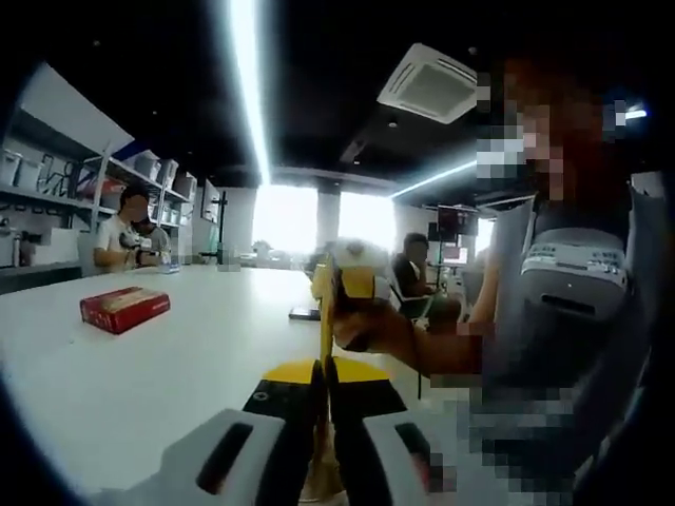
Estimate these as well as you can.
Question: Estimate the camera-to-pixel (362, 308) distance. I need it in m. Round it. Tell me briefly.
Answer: The range from the camera to pixel (362, 308) is 0.3 meters.

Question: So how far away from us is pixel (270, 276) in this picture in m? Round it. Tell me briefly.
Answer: Pixel (270, 276) sits 1.4 meters from the camera.

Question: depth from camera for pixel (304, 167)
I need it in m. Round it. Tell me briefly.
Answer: The depth of pixel (304, 167) is 4.4 meters.

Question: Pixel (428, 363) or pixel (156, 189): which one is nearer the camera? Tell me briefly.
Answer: Measured from the camera, the closer of pixel (428, 363) and pixel (156, 189) is pixel (428, 363).

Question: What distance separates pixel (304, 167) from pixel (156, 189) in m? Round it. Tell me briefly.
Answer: A straight line from pixel (304, 167) to pixel (156, 189) would be 2.9 meters long.

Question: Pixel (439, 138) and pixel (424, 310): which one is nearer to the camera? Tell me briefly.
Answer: Of the two, pixel (439, 138) and pixel (424, 310), the one nearest the camera is pixel (424, 310).

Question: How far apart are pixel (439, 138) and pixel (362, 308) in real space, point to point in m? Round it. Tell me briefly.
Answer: Straight-line distance, pixel (439, 138) to pixel (362, 308): 3.6 meters.

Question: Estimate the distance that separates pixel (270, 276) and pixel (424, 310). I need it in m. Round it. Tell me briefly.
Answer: Measured point to point, pixel (270, 276) and pixel (424, 310) are 1.4 meters apart.

